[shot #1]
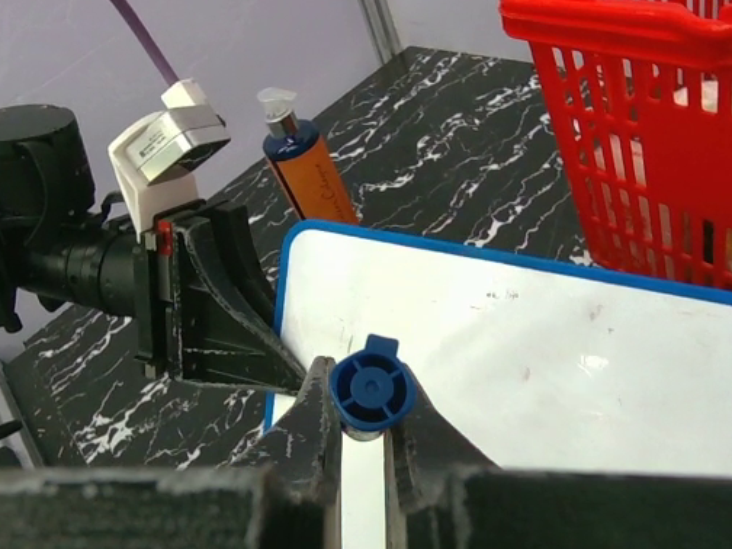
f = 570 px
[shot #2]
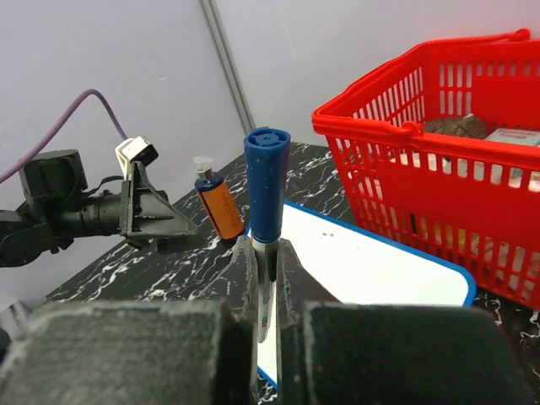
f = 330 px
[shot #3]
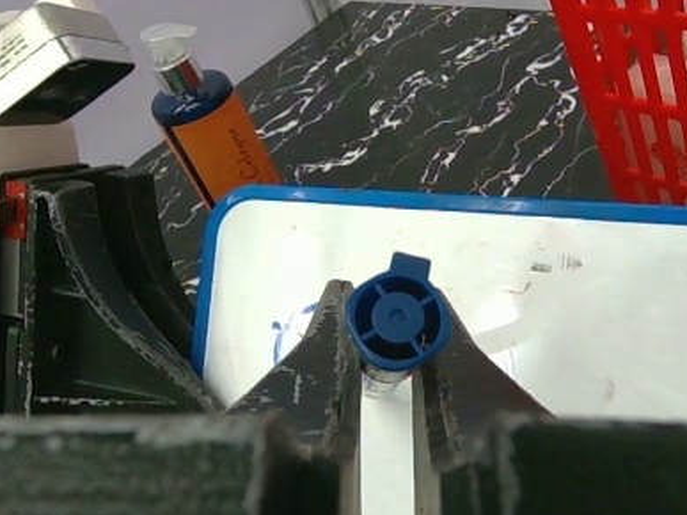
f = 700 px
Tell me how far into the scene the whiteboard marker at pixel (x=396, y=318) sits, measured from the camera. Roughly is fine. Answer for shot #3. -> Around 9 cm
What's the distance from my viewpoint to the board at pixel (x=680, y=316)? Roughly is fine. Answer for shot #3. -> Around 20 cm
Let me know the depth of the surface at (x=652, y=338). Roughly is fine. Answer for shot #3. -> Around 20 cm
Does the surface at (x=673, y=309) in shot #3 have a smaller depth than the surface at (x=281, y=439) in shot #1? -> No
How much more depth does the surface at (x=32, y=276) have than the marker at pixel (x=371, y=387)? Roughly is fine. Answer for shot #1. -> Around 26 cm
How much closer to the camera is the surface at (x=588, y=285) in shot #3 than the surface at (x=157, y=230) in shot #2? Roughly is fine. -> 20 cm
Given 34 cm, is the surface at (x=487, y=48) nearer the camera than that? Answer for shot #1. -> No
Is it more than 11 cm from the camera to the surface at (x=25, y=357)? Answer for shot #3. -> Yes
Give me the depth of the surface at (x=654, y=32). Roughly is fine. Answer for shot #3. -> Around 28 cm
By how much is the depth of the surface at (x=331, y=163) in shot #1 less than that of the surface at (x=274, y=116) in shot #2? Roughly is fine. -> 39 cm
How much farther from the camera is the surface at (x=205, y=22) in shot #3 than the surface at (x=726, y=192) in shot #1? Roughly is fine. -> 46 cm
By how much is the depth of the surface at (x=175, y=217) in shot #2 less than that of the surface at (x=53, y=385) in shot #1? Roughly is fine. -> 21 cm
